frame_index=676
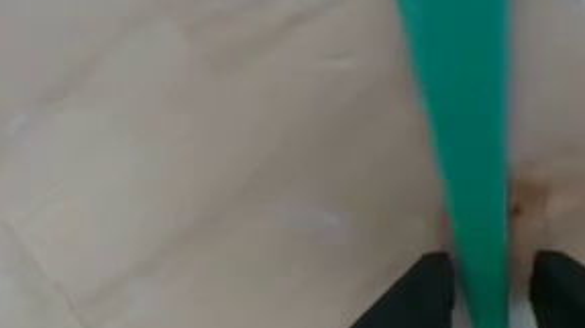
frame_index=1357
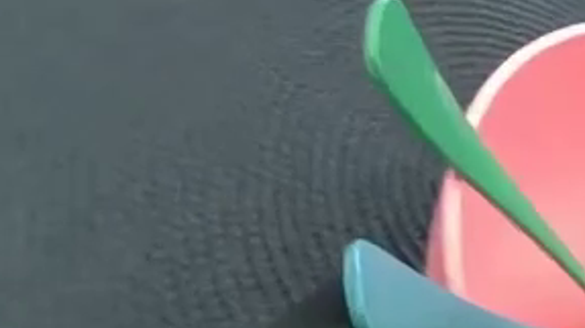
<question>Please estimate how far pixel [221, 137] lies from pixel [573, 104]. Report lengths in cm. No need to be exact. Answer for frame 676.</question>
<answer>6</answer>
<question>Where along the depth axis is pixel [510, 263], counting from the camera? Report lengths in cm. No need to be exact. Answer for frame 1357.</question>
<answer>18</answer>
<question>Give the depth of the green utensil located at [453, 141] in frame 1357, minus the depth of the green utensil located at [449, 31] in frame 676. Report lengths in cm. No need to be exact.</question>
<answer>3</answer>
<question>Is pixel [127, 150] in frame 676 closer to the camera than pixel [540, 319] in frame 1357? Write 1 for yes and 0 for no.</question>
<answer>1</answer>
